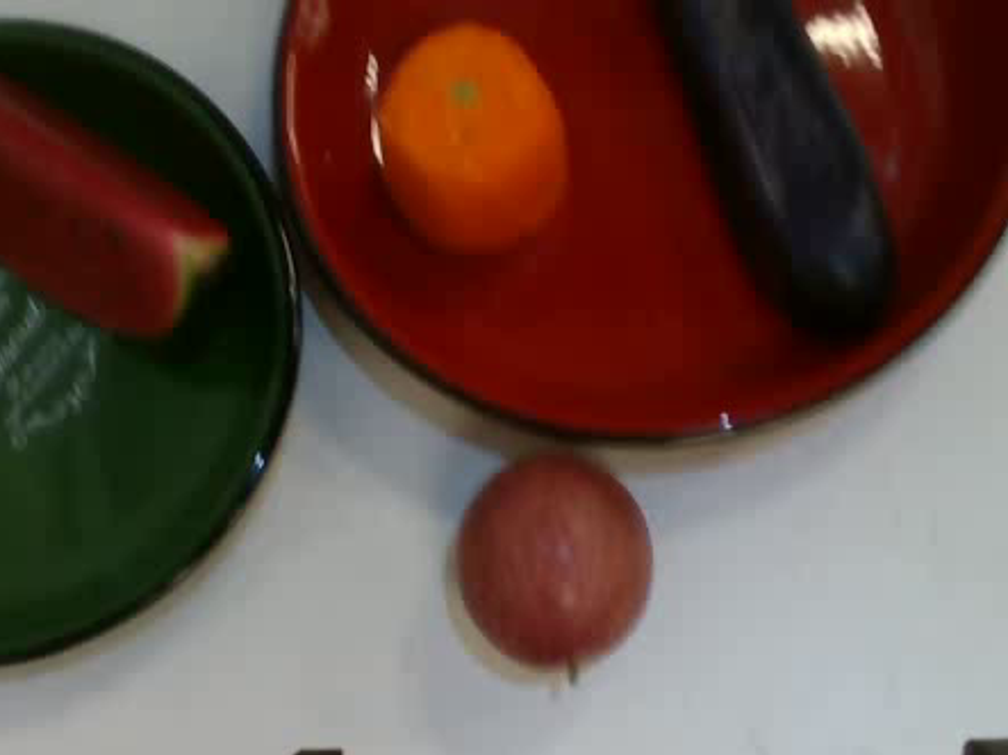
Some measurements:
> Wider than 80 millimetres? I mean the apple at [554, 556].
nope
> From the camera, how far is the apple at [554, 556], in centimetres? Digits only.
40.7
